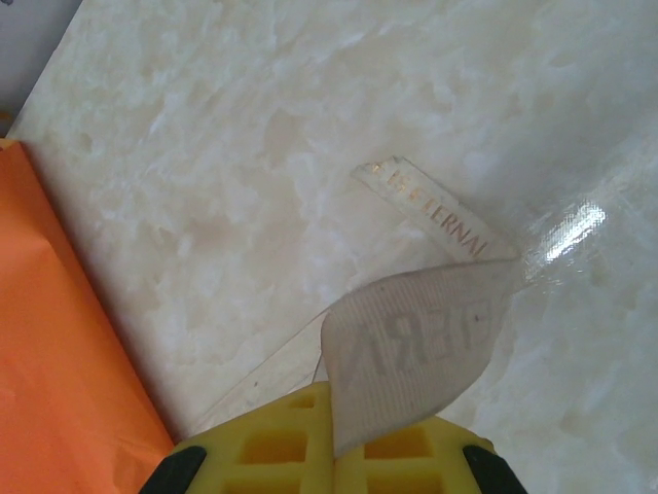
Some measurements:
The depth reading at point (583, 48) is 197 millimetres.
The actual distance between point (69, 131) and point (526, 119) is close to 342 millimetres.
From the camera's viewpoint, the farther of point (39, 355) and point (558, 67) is point (39, 355).
